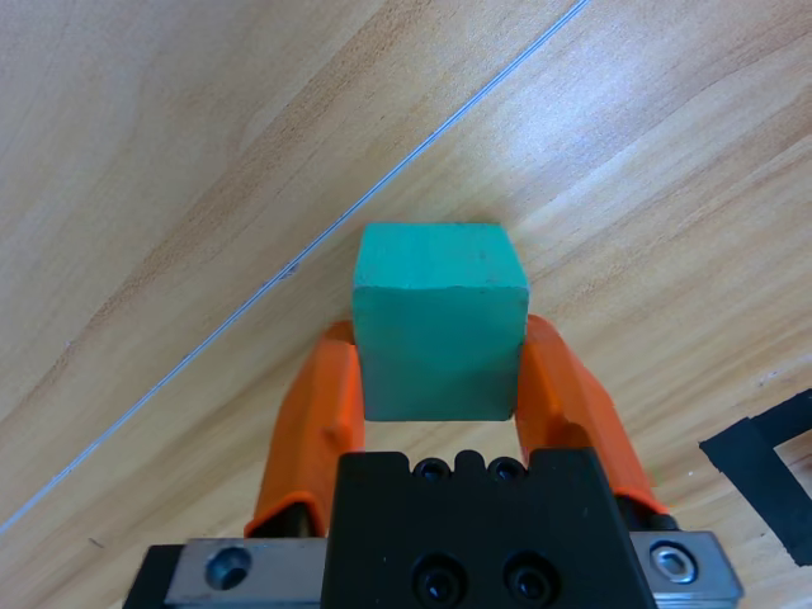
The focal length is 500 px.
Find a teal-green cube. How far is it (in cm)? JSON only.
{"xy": [440, 291], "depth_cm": 11.2}
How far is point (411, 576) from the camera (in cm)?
6.2
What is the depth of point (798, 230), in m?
0.15
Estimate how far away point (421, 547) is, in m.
0.07
